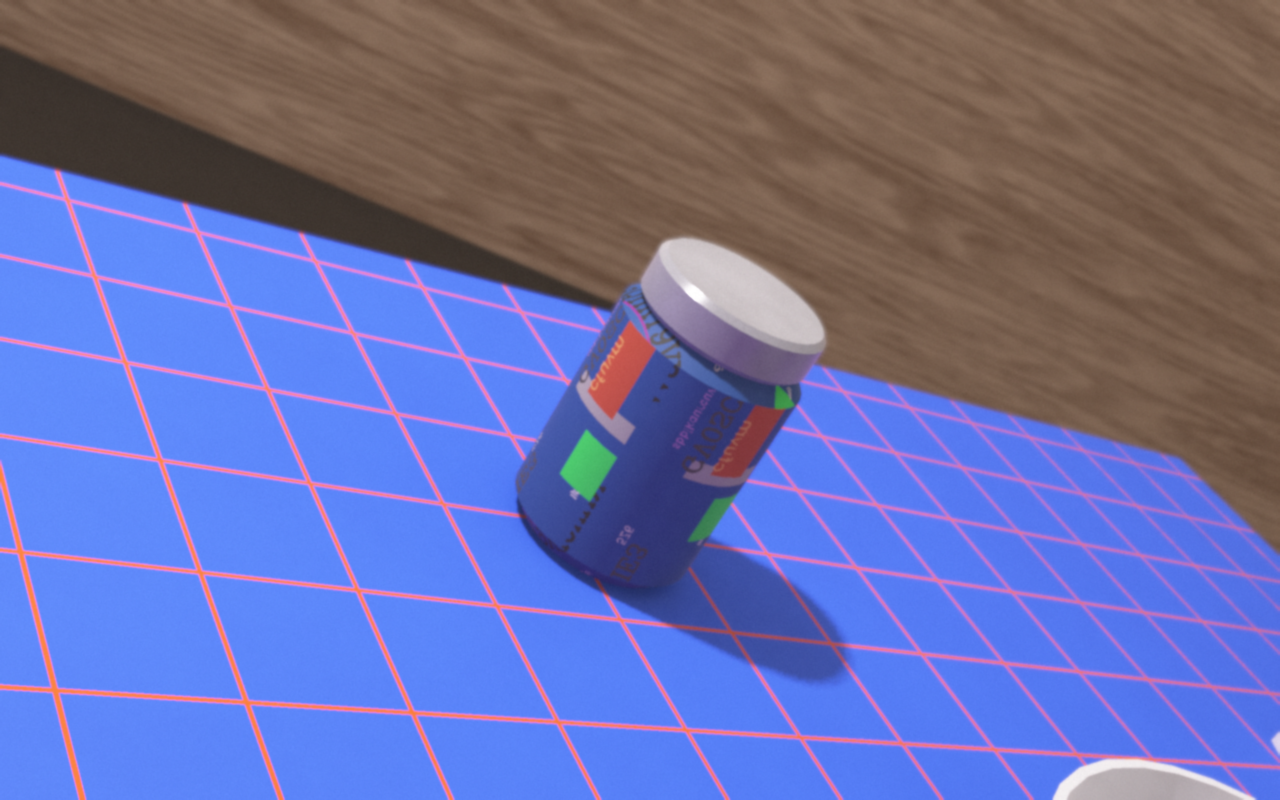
what is distance of the jar at pixel x=668, y=415 to the camera
1: 47.8 cm 2: 85.2 cm
Answer: 1
what is distance of point x=755, y=288 to the camera
1: 49.8 cm 2: 105.7 cm 3: 224.4 cm
Answer: 1
Can you tell how far point x=822, y=347 is from the camera?
1: 48.9 cm 2: 30.1 cm 3: 18.5 cm
Answer: 1
how much farther is point x=741, y=240 compared to point x=679, y=455
1: 283.9 cm 2: 103.9 cm 3: 171.7 cm 4: 469.3 cm
Answer: 1
how far between the jar at pixel x=668, y=415 and point x=636, y=259
1: 284.1 cm 2: 448.9 cm
Answer: 1
Need depth of point x=736, y=319 from the camera.
1: 86.9 cm 2: 46.8 cm
Answer: 2
What distance is point x=475, y=693 from the camera at?
1: 22.8 cm 2: 43.0 cm
Answer: 2
camera to point x=636, y=259 distance pls
1: 330.5 cm 2: 526.2 cm
Answer: 1
